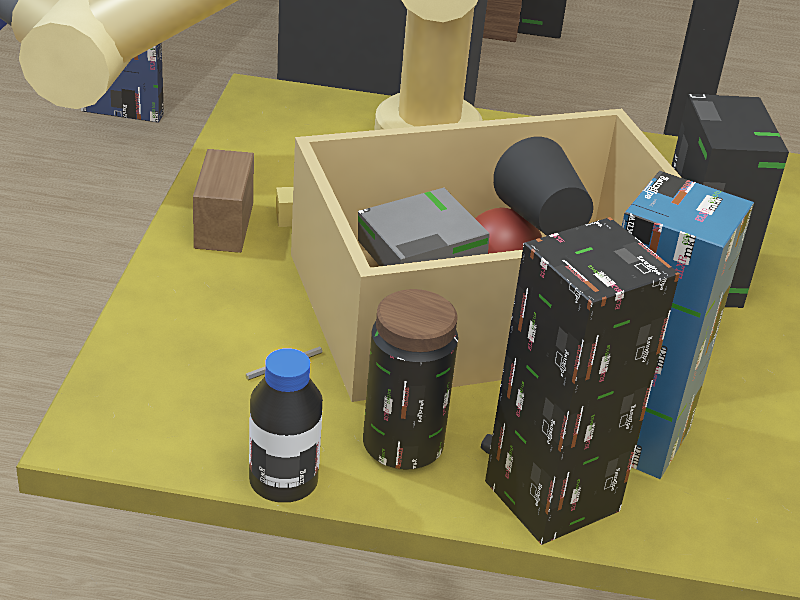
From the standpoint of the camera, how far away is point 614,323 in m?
0.825

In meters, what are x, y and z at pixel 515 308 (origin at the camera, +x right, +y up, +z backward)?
(0.076, -0.006, -0.875)

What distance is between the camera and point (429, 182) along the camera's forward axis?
1.167 meters

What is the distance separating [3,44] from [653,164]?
8.400ft

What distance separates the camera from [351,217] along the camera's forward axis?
3.822 feet

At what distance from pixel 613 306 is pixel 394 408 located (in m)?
0.195

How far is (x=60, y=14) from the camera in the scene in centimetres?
114.8

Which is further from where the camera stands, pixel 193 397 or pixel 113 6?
pixel 113 6

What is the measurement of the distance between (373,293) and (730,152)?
12.71 inches

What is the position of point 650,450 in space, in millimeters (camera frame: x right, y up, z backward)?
(184, -110, -980)

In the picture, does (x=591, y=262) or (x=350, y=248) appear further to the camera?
(x=350, y=248)

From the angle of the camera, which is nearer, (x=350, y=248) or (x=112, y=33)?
(x=350, y=248)

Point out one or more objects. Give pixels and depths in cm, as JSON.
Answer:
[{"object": "cup", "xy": [542, 186], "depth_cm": 106.9}, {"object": "bottle", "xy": [285, 429], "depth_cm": 89.9}]

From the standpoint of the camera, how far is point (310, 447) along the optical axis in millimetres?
920

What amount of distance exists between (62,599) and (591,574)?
1.237 m

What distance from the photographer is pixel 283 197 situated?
120.7 cm

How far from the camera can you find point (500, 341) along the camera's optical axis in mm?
1041

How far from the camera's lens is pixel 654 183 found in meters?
0.919
